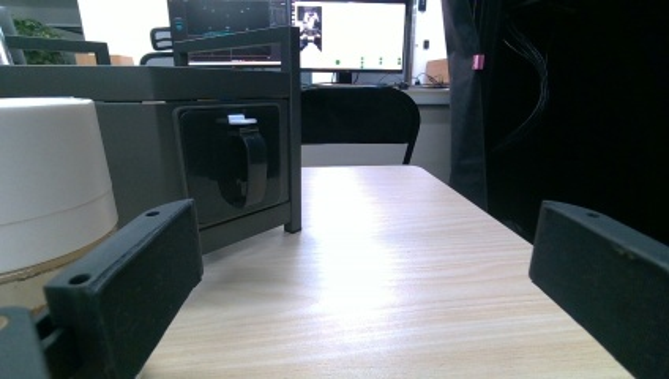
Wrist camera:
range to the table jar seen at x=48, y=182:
8.6 cm
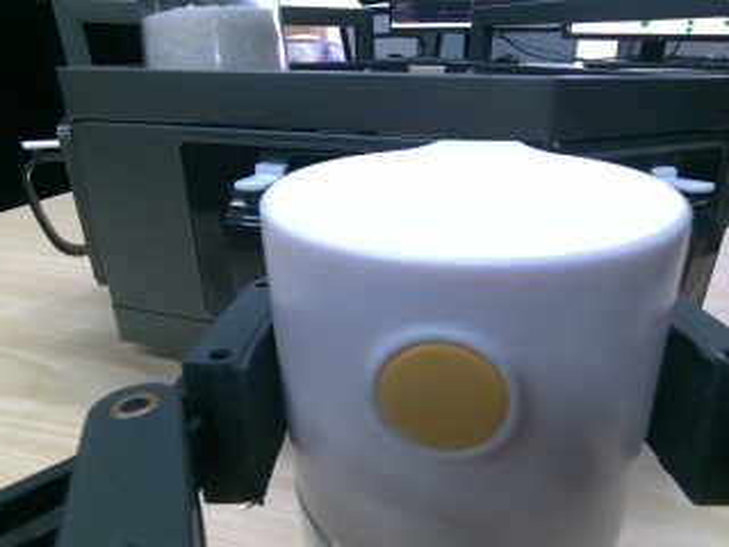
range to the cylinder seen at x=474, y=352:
5.7 cm
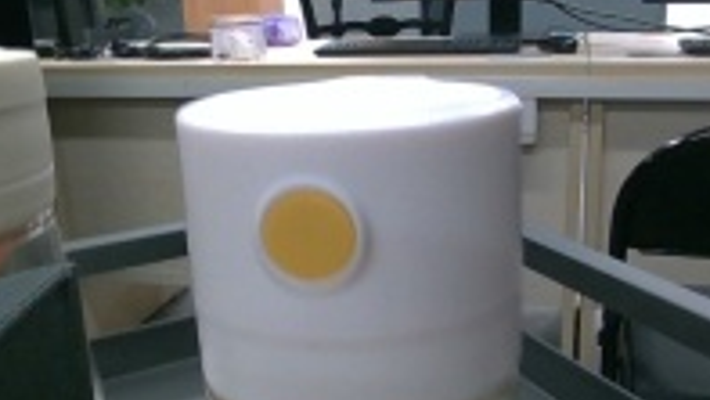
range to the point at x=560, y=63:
147.1 cm
